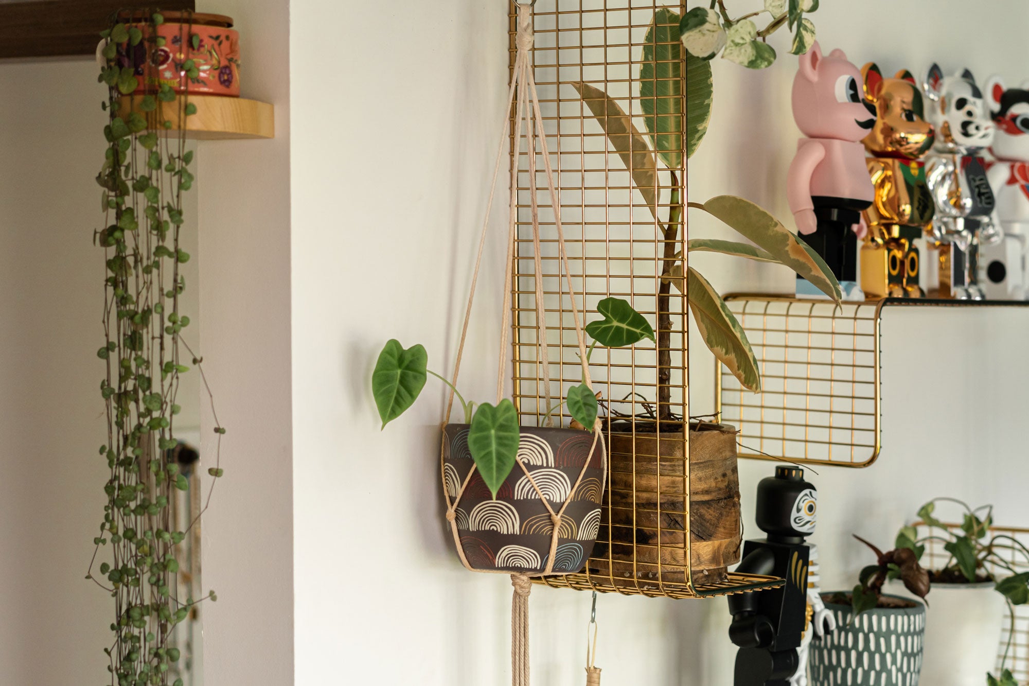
The Euclidean distance from point (726, 85) to the pink bear figurine at (830, 164) measures 0.15 m.
The estimated distance from point (436, 268) to the panda figurine at (959, 180) is 0.84 m.
The distance separating the wooden barrel planter at (663, 524) and the gold bearbrick figurine at (896, 187) is roughly 0.68 m.
The Euclidean distance from point (455, 261) to point (915, 425) measures 0.85 m.
